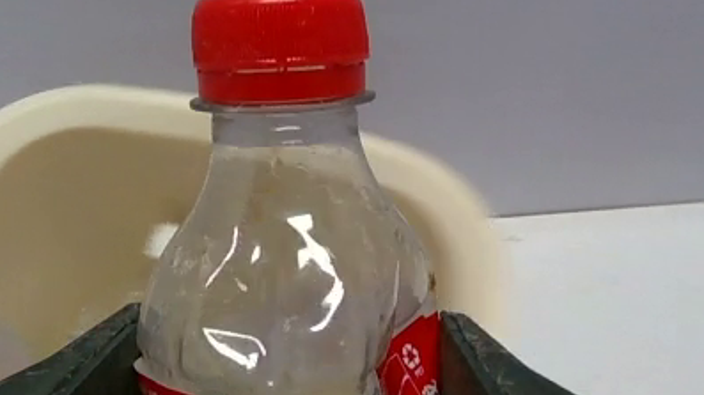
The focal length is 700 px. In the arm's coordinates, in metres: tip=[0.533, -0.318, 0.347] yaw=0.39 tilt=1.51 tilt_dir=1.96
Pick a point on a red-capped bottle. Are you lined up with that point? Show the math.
Red-capped bottle: pixel (291, 319)
Where the gripper would land if lowered straight down: (298, 324)
Offset right in the picture ≈ -0.001 m
Offset up in the picture ≈ -0.020 m
Picture right, in the arm's axes = (cos(yaw), sin(yaw)) = (cos(0.39), sin(0.39)) = (0.925, 0.380)
Picture up, in the arm's axes = (-sin(yaw), cos(yaw)) = (-0.380, 0.925)
Move = offset right * picture right + offset up * picture up = -0.001 * (0.925, 0.380) + (-0.020) * (-0.380, 0.925) = (0.007, -0.019) m
Goal = tip + move = (0.533, -0.318) + (0.007, -0.019) = (0.540, -0.337) m
Length of the move = sqrt(0.007^2 + (-0.019)^2) = 0.02025 m
Lined up (within 0.02 m)? 0.02025 >= 0.02, so no
